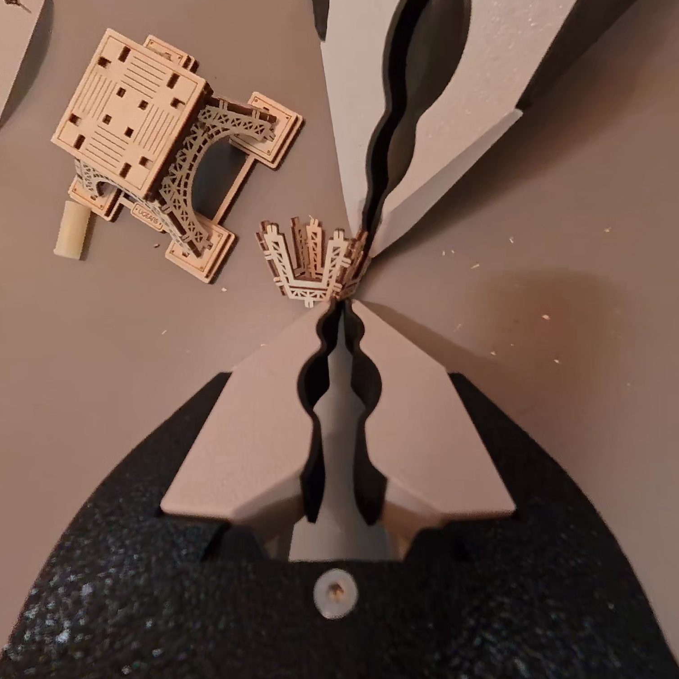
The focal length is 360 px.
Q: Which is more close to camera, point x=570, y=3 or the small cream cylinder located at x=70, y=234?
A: The closer one is point x=570, y=3.
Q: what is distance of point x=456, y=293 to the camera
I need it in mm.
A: The depth is 151 mm.
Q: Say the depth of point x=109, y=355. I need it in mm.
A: Maybe 174 mm.
